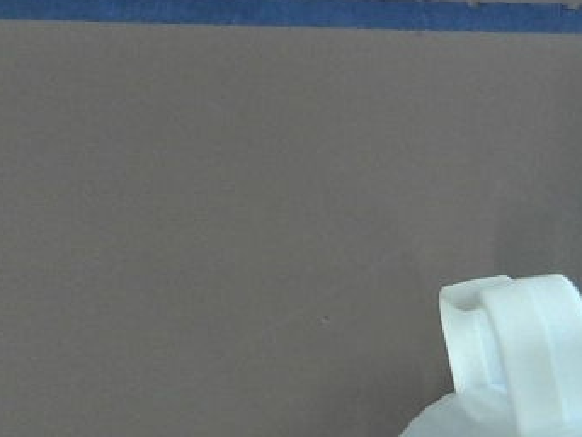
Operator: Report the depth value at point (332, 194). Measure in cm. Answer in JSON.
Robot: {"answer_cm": 25}
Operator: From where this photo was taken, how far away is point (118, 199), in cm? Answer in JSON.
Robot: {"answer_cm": 25}
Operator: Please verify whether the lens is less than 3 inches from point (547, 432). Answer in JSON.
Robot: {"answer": false}
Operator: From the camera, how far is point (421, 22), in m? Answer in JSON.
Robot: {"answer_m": 0.25}
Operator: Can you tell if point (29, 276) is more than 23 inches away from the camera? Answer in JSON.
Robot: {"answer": false}
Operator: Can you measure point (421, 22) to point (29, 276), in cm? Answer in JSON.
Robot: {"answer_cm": 15}
